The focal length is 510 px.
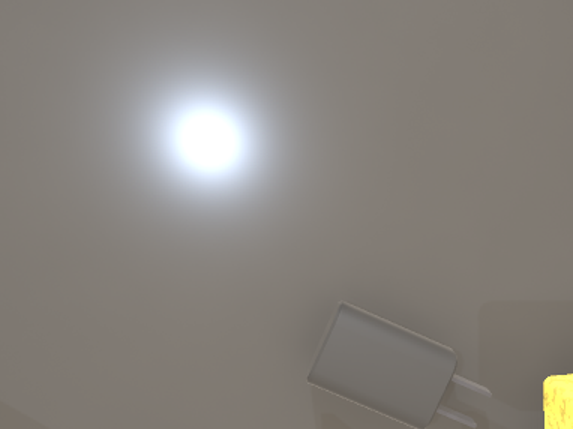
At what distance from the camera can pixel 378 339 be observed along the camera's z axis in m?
0.167

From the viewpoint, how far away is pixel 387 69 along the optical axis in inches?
7.33

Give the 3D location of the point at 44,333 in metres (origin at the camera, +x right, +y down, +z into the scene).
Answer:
(-0.089, 0.045, 0.198)

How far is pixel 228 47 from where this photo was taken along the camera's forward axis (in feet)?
0.628

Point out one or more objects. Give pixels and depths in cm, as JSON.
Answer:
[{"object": "charger", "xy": [386, 368], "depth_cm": 16.7}]

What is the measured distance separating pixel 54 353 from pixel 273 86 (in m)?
0.128

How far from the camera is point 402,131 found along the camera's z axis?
0.609 ft

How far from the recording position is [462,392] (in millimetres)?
183

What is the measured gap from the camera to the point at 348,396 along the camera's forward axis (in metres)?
0.170

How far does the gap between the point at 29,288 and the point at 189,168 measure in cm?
7.4

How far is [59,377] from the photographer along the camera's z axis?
0.198m

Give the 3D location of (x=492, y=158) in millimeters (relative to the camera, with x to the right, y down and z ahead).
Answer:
(76, -21, 182)

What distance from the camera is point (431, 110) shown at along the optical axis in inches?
7.27
